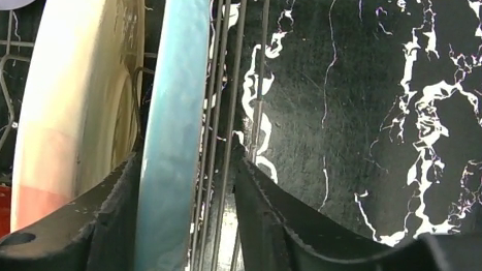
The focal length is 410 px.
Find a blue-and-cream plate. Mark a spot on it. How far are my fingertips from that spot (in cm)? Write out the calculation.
Where the fingertips would meet: pixel (189, 168), depth ≈ 14.9 cm
Blue-and-cream plate: pixel (170, 122), depth ≈ 11.3 cm
Forward = object depth - fingertip depth = 11.3 - 14.9 = -3.6 cm
Right of the fingertips ≈ -0.5 cm
Down from the fingertips ≈ -1.7 cm
Total distance = √(forward² + right² + down²) = √((-3.6)² + (-0.5)² + (-1.7)²) = 4.0 cm
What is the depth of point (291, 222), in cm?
8.7
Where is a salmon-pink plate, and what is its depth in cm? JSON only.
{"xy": [82, 69], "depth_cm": 12.2}
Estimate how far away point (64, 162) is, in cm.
11.7
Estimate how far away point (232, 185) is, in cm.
32.7
